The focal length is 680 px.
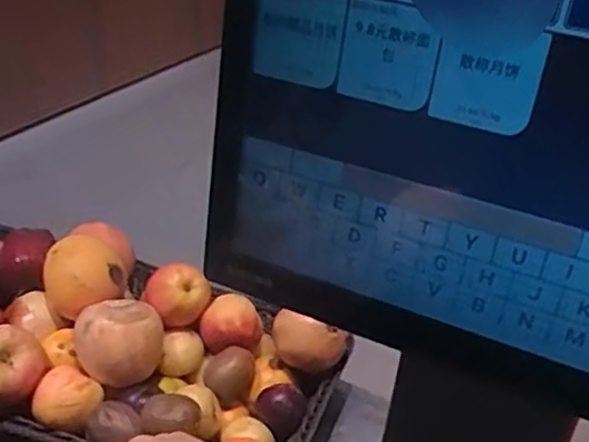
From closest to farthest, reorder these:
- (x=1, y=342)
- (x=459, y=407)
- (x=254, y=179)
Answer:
(x=254, y=179)
(x=459, y=407)
(x=1, y=342)

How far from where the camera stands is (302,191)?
0.413m

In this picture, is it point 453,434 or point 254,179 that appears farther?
point 453,434

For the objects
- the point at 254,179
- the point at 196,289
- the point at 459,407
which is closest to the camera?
the point at 254,179

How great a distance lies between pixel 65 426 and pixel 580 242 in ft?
1.796

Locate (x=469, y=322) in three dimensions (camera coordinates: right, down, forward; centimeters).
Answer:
(10.0, 5.8, 38.5)

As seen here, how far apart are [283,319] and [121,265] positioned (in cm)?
19.7

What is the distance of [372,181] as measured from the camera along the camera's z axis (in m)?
0.393

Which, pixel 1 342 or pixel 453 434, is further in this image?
pixel 1 342

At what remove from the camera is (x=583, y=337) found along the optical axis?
36.0 cm

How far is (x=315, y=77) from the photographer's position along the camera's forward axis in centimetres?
39.6

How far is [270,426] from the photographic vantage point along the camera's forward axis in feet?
2.341

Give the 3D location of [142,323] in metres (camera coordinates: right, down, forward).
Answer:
(-0.159, 0.106, 0.719)

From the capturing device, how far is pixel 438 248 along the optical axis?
38.4 cm

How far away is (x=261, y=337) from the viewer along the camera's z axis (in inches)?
31.89

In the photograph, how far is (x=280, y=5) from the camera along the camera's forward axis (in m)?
0.394

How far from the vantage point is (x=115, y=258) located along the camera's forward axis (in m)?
0.787

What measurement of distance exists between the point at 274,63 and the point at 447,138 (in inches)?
4.41

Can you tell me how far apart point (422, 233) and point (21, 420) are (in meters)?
0.506

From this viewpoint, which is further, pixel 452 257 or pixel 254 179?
pixel 254 179

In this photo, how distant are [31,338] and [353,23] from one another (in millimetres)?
516

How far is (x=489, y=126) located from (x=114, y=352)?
19.54 inches

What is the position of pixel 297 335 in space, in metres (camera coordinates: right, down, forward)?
(0.003, 0.128, 0.762)
